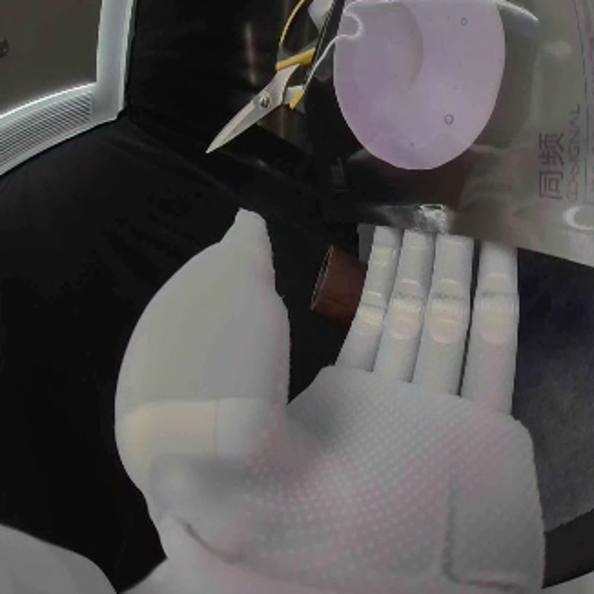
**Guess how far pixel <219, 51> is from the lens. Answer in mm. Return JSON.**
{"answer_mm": 1027}

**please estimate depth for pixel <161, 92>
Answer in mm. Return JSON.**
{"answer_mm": 1211}

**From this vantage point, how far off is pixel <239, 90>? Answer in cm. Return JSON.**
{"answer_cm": 113.4}

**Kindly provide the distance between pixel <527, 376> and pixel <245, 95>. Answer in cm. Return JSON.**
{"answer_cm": 144.7}

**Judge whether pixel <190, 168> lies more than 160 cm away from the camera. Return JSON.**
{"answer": false}

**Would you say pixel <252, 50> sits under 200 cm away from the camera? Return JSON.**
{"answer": true}

